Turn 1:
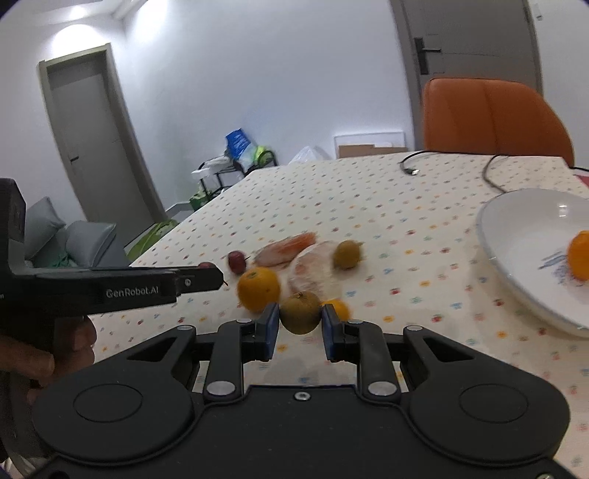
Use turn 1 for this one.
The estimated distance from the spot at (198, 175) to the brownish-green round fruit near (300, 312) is 6.9 ft.
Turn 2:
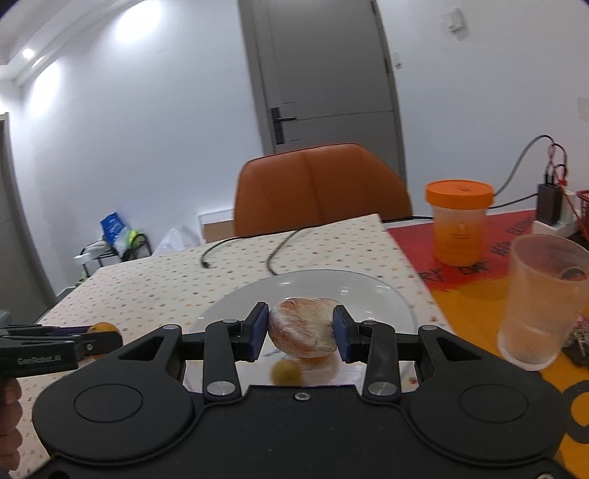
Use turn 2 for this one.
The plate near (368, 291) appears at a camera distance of 0.9 ft.
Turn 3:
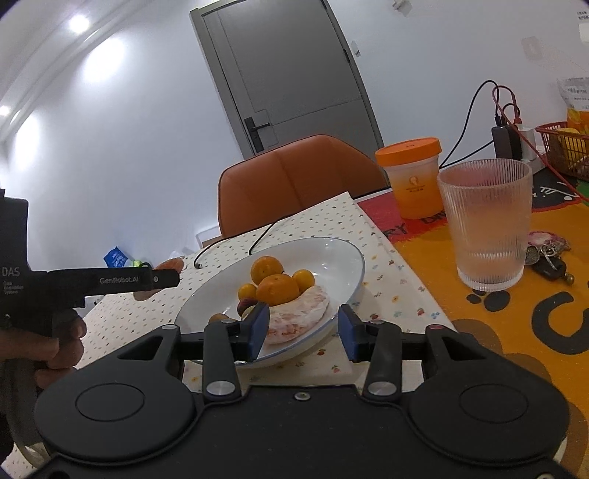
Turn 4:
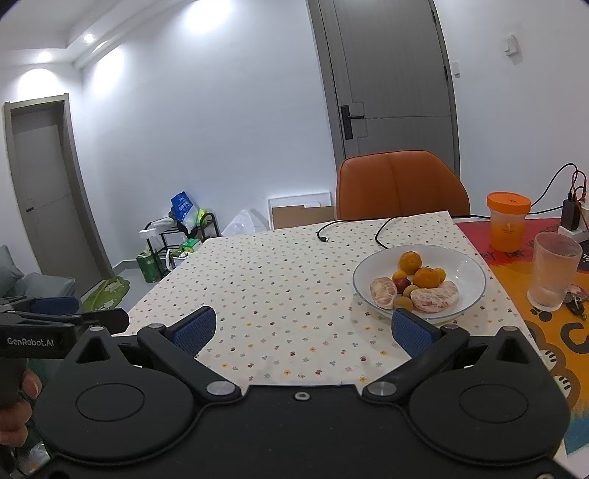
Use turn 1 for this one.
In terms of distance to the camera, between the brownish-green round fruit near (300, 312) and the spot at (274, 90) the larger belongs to the spot at (274, 90).
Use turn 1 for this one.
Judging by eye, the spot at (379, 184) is 1.3 ft from the camera.
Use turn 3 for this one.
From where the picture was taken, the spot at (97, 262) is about 6.1 ft away.
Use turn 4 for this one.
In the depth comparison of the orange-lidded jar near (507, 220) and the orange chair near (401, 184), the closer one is the orange-lidded jar.
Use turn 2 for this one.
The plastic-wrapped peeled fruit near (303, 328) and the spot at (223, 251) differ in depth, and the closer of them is the plastic-wrapped peeled fruit near (303, 328).
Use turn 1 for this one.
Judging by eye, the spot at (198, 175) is 6.6 ft from the camera.
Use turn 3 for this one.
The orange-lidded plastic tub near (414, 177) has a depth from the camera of 1.2 ft.
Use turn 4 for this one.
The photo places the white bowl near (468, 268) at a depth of 1.3 ft.
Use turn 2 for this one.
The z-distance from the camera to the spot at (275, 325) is 0.4 ft.
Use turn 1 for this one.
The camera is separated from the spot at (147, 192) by 8.1 ft.
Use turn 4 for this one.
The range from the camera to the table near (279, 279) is 1.7 ft.
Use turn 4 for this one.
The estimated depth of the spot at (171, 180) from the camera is 6.8 ft.
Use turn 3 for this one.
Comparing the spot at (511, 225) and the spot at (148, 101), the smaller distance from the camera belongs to the spot at (511, 225).
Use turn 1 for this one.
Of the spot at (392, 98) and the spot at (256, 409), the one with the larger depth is the spot at (392, 98).
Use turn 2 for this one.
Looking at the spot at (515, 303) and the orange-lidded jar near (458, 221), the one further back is the orange-lidded jar near (458, 221).
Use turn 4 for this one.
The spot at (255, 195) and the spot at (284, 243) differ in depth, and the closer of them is the spot at (284, 243).
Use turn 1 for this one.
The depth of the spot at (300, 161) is 5.5 ft.
